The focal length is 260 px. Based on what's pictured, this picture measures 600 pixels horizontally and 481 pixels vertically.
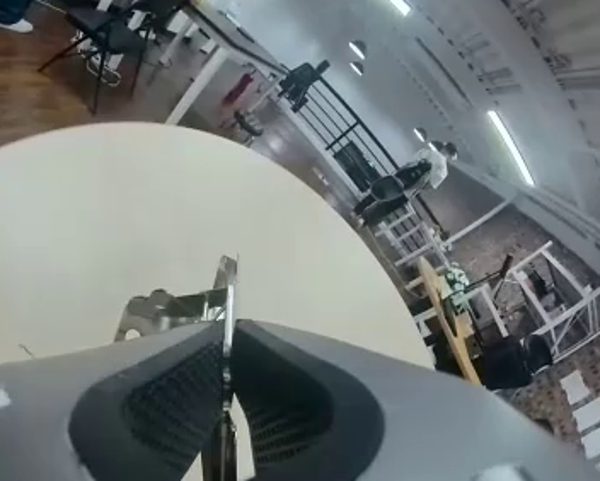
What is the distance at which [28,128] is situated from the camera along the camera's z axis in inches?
21.37

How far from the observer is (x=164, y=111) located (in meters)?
1.29

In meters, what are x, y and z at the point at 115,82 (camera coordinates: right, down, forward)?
(-1.013, -0.884, 1.031)

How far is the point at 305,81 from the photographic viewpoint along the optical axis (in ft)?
10.50

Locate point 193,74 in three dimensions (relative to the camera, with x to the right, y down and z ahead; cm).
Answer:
(-92.9, -152.9, 191.3)

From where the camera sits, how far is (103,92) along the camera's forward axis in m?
0.93

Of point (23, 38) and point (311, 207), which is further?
point (23, 38)

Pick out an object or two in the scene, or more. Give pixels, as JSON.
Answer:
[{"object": "shiny metal clip", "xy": [183, 309]}]

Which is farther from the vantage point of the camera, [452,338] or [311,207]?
[452,338]

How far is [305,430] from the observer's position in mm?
81

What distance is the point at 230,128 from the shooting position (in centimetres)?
187.3

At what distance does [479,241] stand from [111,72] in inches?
175.81

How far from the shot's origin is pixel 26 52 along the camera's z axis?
1.908 ft

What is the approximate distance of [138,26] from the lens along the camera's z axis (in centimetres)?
90.0

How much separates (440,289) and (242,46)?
1.42 metres

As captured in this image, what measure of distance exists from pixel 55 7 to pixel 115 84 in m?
0.97

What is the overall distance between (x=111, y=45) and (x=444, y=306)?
1788 mm
